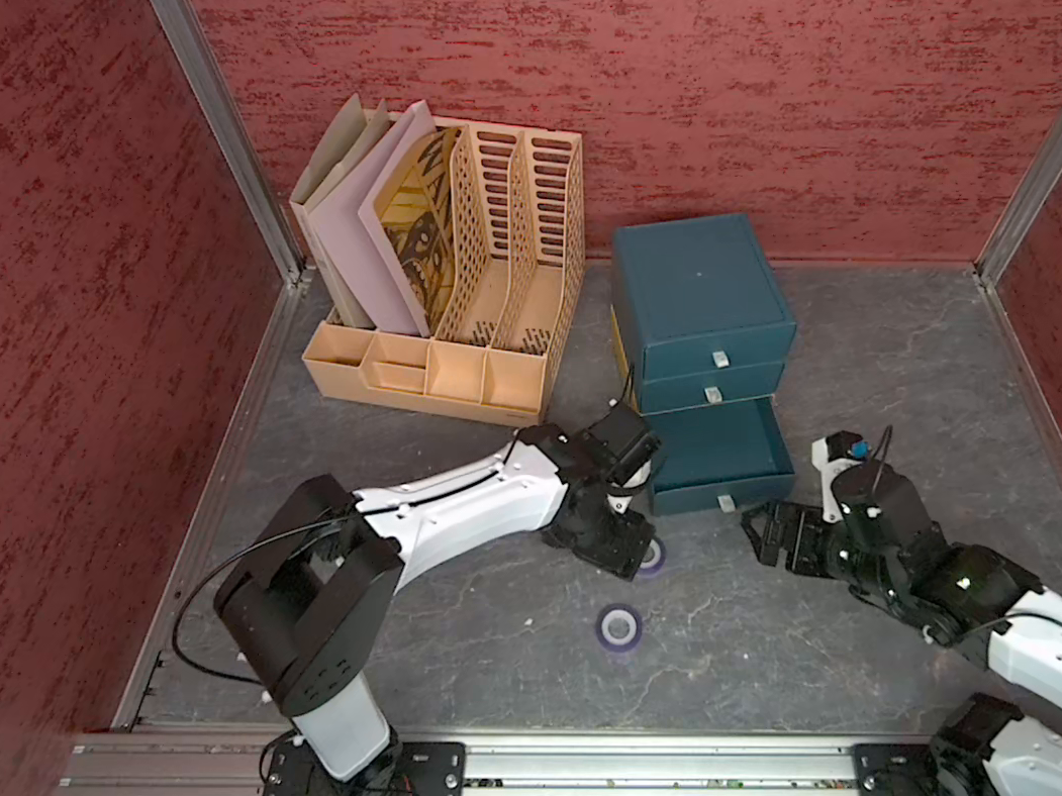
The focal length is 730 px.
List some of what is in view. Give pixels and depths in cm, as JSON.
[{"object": "purple tape roll", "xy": [618, 627], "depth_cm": 85.7}, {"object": "grey-beige folder", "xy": [357, 127], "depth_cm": 96.8}, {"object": "yellow patterned book", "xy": [416, 211], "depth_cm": 98.7}, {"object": "beige plastic desk organizer", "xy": [522, 211], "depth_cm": 112.0}]
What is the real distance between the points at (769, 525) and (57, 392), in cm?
73.1
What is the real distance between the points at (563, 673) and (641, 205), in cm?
69.2
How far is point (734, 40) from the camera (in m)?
0.960
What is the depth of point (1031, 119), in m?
1.056
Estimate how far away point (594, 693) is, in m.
0.816
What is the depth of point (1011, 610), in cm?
55.0
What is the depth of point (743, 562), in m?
0.914
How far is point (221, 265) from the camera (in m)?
1.060
